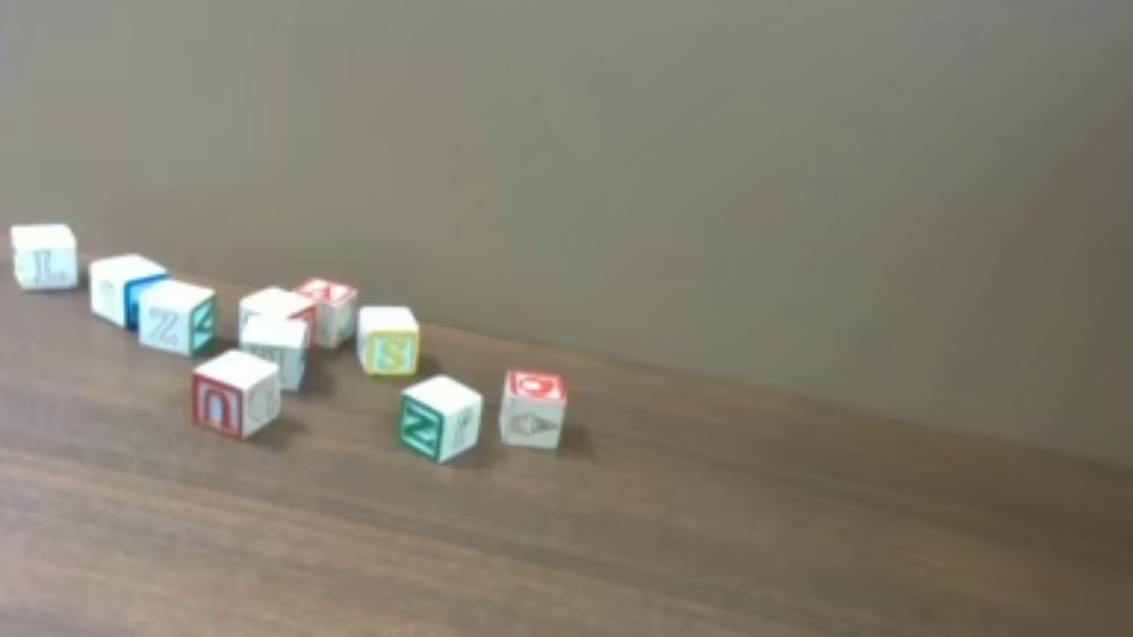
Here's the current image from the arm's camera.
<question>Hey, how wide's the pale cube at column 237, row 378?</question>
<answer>approx. 0.039 metres</answer>
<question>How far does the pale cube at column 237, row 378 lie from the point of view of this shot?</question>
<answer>approx. 0.454 metres</answer>
